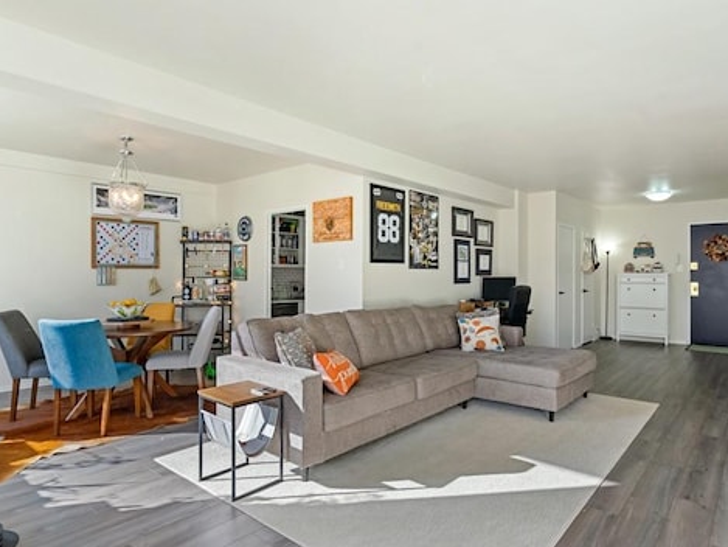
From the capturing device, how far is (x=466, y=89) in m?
3.07

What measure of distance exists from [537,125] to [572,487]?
270cm

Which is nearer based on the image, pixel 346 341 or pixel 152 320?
pixel 346 341

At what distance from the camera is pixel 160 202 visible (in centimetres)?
634

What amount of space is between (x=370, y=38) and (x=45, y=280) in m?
4.85

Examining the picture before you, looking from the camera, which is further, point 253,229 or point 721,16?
point 253,229

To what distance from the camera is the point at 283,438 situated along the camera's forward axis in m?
2.81

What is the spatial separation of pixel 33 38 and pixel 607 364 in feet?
20.8

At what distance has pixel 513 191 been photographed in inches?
262

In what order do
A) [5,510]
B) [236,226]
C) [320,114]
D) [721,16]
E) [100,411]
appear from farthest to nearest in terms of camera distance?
[236,226], [100,411], [320,114], [5,510], [721,16]

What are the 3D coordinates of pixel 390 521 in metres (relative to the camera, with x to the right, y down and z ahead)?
(0.13, 1.21, 2.27)

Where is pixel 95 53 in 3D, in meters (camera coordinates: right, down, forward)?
(-1.46, -1.20, 2.77)

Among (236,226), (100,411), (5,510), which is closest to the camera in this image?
(5,510)

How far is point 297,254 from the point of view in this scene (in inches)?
276

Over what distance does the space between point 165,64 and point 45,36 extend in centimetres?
55

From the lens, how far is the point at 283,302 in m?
6.74

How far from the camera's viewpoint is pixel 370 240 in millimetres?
4879

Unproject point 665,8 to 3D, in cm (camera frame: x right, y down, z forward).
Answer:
(137, -120, 204)

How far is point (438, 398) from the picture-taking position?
12.1 ft

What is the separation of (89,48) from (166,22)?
62 centimetres

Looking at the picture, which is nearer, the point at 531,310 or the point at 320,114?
the point at 320,114

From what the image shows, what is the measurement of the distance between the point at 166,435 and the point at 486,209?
4894 mm

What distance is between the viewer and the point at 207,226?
6821mm
